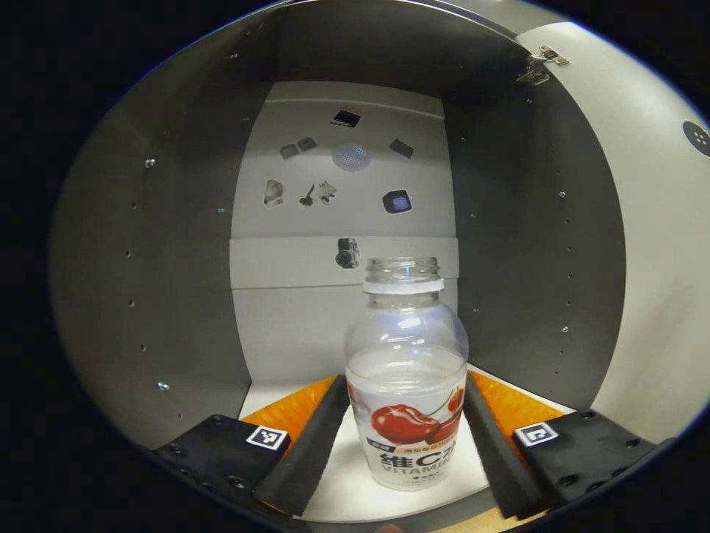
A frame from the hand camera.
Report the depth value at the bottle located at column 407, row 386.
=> ~0.087 m
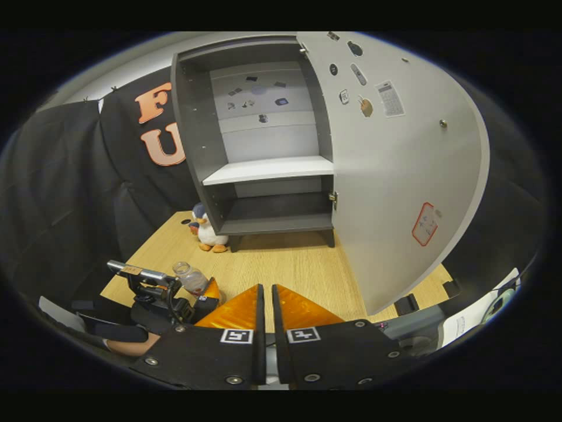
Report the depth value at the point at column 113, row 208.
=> ~0.672 m
